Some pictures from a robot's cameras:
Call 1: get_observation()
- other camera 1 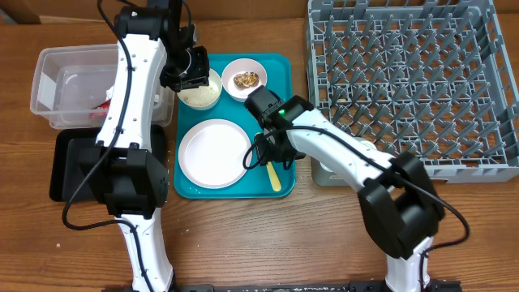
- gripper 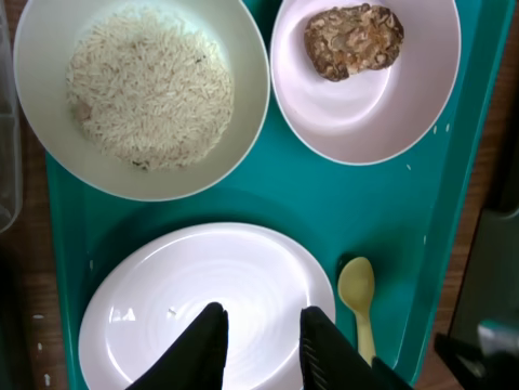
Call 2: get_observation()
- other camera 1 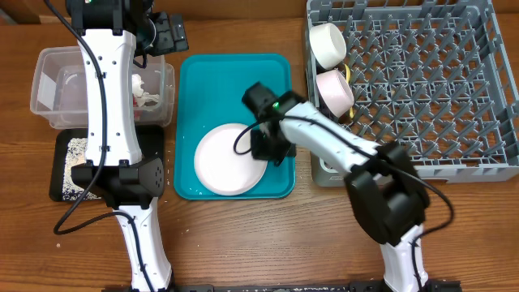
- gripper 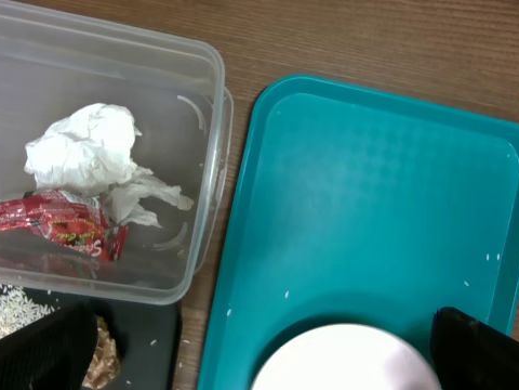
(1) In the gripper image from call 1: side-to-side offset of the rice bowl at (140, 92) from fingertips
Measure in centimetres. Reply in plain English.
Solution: The left/right gap between the gripper fingers and the rice bowl at (140, 92) measures 6.9 cm left.
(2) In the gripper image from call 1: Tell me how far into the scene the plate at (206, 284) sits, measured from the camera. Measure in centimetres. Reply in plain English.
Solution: Seen from the camera, the plate at (206, 284) lies at a depth of 26.0 cm.
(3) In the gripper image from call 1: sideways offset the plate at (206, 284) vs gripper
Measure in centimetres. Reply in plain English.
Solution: The left-right offset of the plate at (206, 284) with respect to the end effector is 4.3 cm left.
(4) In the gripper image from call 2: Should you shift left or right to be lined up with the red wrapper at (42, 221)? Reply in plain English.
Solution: With respect to the fingers, the red wrapper at (42, 221) is located on the left.
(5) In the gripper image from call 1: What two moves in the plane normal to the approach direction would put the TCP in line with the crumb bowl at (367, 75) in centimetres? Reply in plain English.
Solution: To point right at the crumb bowl at (367, 75), I need to shift 7.1 cm right and 4.1 cm up.
